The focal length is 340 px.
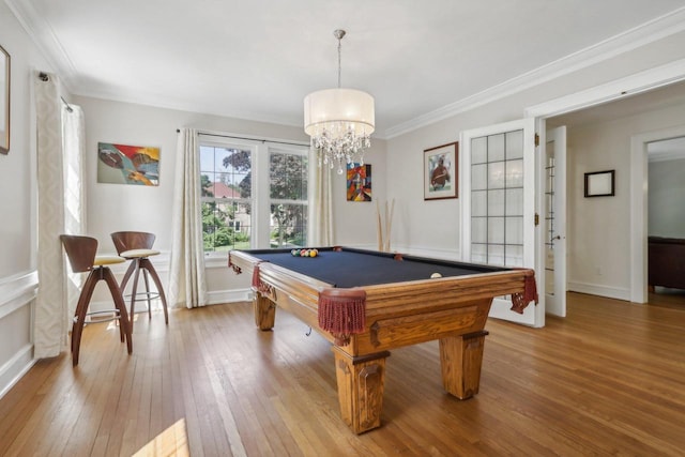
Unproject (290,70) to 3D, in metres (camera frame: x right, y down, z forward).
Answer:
(-0.51, -1.57, 3.39)

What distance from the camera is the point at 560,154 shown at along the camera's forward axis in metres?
3.96

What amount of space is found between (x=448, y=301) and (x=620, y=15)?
102 inches

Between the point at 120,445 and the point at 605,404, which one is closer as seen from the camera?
the point at 120,445

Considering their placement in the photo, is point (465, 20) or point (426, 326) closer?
point (426, 326)

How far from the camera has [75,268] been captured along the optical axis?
8.65 ft

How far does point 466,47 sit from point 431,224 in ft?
8.28

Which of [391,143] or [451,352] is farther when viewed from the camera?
[391,143]

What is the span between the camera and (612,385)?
2232mm

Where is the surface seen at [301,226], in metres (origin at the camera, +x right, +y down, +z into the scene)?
(-0.63, -0.03, 5.23)

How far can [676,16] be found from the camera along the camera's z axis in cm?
252

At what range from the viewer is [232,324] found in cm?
360

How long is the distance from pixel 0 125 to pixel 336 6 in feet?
7.63

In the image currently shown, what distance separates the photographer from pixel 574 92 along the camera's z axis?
128 inches

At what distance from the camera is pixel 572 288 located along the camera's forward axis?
17.8ft

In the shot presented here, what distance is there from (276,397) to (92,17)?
3021 mm

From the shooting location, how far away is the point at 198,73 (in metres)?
3.50

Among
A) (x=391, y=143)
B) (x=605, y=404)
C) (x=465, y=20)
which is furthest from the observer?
(x=391, y=143)

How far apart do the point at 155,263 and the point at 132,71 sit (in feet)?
7.18

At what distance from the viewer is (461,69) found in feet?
11.3

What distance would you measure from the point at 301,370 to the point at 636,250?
15.7 feet

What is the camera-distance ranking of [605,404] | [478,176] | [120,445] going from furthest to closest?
[478,176], [605,404], [120,445]

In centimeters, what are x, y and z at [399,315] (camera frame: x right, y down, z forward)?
(29, 45, 176)
